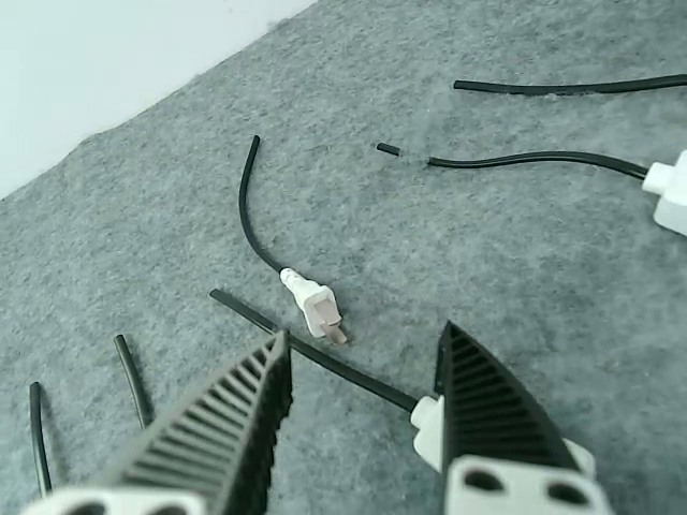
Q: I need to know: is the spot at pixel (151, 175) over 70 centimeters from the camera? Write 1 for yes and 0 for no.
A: 0
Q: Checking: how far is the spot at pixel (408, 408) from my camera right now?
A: 17.9 centimeters
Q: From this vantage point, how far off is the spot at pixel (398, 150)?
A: 26.0 centimeters
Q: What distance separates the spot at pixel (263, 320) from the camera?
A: 23.1 centimeters
